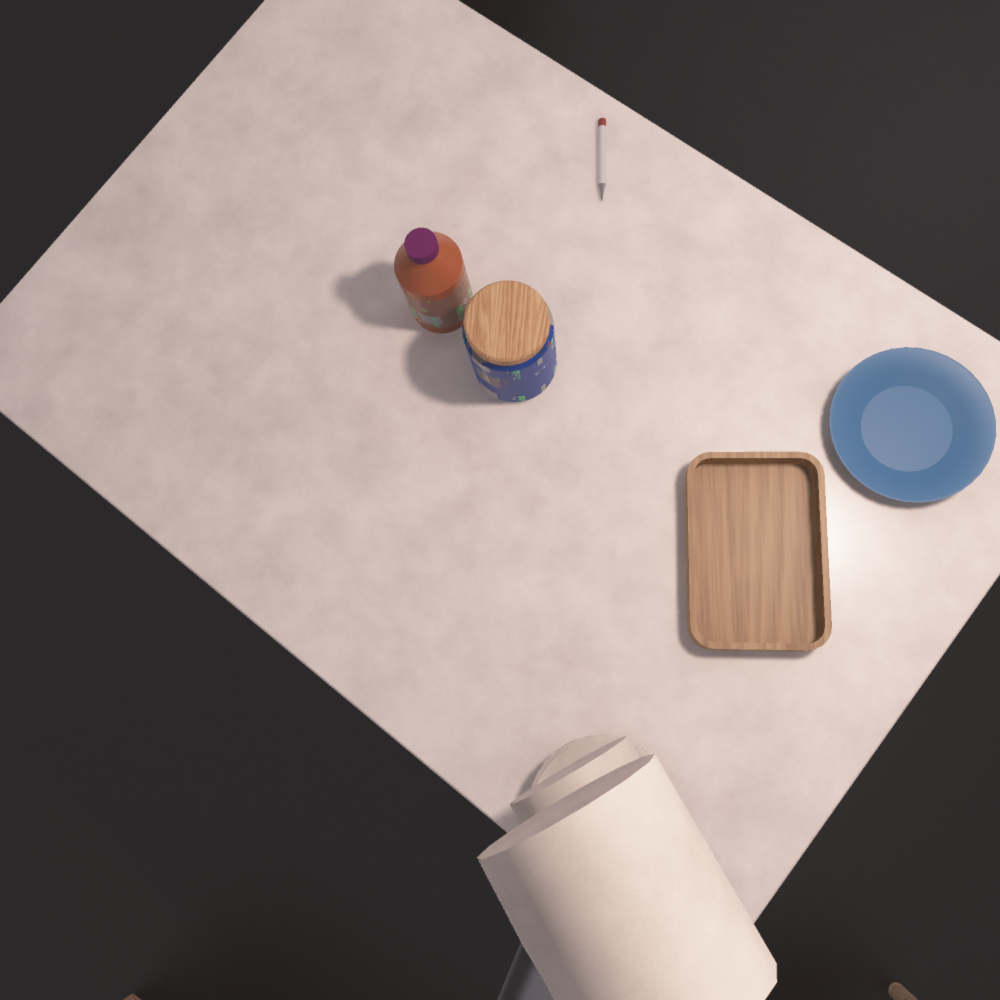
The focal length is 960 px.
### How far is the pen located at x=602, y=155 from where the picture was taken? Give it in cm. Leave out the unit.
100.8

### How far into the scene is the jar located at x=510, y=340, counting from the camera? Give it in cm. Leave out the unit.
85.8

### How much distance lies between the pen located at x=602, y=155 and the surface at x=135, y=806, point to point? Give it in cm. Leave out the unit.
152.9

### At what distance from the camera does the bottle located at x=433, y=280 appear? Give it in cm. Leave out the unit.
88.8

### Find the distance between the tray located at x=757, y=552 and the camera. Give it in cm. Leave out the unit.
91.8

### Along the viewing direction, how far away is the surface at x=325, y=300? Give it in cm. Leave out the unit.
101.2

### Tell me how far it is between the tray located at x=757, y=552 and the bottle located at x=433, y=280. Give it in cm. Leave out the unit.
40.1

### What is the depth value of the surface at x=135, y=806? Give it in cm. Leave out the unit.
187.0

